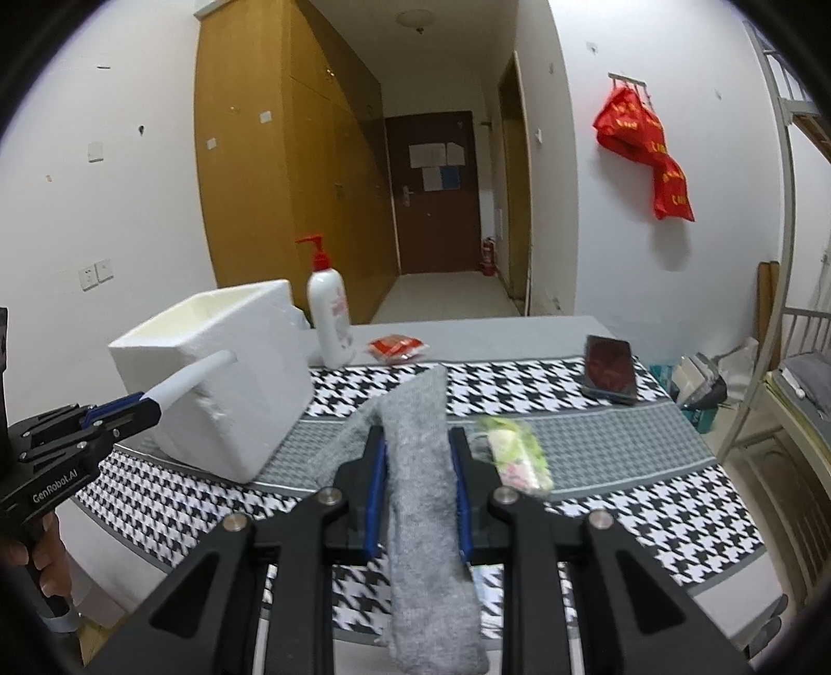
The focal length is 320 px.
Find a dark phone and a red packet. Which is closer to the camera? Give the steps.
Dark phone: pixel (611, 367), depth ~ 37.7 cm
Red packet: pixel (398, 347), depth ~ 46.5 cm
Comparison: 37.7 < 46.5
Closer: dark phone
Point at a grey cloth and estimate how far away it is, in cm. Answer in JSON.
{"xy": [424, 483], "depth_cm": 9.0}
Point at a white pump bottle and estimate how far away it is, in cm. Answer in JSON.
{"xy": [329, 317], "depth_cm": 43.4}
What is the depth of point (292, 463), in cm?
30.4
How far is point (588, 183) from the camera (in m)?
1.024
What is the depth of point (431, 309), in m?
2.817
